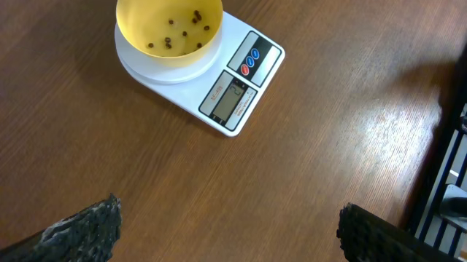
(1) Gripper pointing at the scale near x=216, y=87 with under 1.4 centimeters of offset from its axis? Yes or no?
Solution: No.
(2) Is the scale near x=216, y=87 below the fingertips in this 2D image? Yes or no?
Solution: No.
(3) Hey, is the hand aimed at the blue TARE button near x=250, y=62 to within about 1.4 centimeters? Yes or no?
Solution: No.
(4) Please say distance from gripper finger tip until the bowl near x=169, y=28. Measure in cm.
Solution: 28.5 centimeters.
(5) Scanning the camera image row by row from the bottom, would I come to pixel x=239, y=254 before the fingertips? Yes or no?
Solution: Yes.
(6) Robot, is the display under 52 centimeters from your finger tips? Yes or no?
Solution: Yes.
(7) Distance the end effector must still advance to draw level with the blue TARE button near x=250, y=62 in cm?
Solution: 27.0 centimeters.
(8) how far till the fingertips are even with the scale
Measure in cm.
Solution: 24.1 centimeters.
